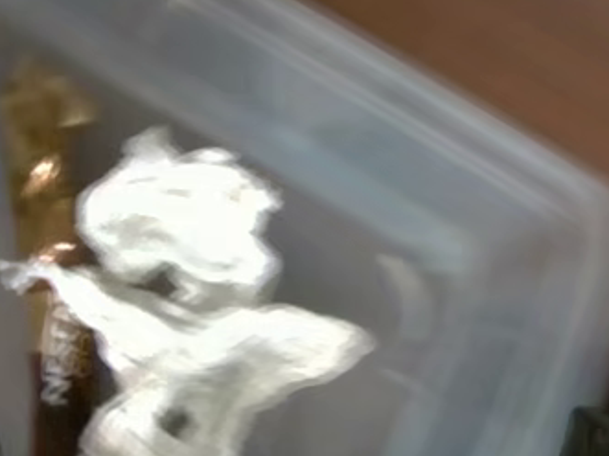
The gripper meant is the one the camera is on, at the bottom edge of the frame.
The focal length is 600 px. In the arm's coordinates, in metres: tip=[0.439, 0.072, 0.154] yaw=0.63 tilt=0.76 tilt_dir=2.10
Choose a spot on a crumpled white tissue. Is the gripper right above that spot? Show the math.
Crumpled white tissue: at (186, 331)
Where the gripper would land: (249, 428)
Offset right in the image ≈ -0.025 m
Offset up in the image ≈ 0.035 m
Image right, in the arm's axes = (cos(yaw), sin(yaw)) = (cos(0.63), sin(0.63)) = (0.808, 0.589)
Image up, in the arm's axes = (-sin(yaw), cos(yaw)) = (-0.589, 0.808)
Move = offset right × image right + offset up × image up = -0.025 × (0.808, 0.589) + 0.035 × (-0.589, 0.808) = (-0.041, 0.014) m
Goal = tip + move = (0.439, 0.072) + (-0.041, 0.014) = (0.398, 0.086) m
Length of the move = √((-0.041)² + 0.014²) = 0.043 m
Lined up (within 0.02 m)? 0.043 ≥ 0.02, so no
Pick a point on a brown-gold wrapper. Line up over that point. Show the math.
Brown-gold wrapper: at (46, 296)
Where the gripper would land: (249, 428)
Offset right in the image ≈ -0.077 m
Offset up in the image ≈ 0.045 m
Image right, in the arm's axes = (cos(yaw), sin(yaw)) = (cos(0.63), sin(0.63)) = (0.808, 0.589)
Image up, in the arm's axes = (-sin(yaw), cos(yaw)) = (-0.589, 0.808)
Move = offset right × image right + offset up × image up = -0.077 × (0.808, 0.589) + 0.045 × (-0.589, 0.808) = (-0.089, -0.009) m
Goal = tip + move = (0.439, 0.072) + (-0.089, -0.009) = (0.350, 0.063) m
Length of the move = √((-0.089)² + (-0.009)²) = 0.089 m
Already lined up (within 0.02 m)? 0.089 ≥ 0.02, so no
